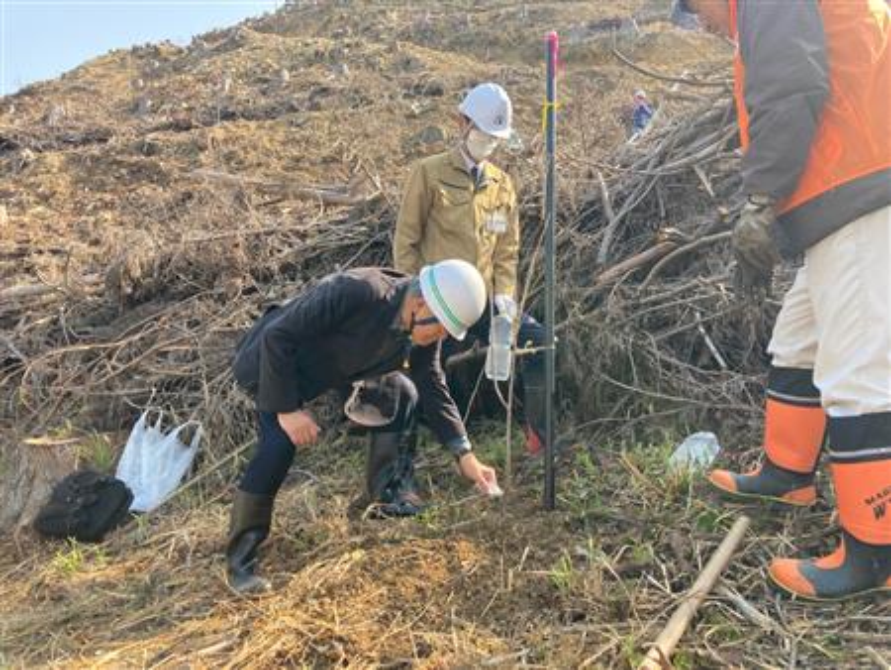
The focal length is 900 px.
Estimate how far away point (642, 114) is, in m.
7.76
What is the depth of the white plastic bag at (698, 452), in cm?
366.1
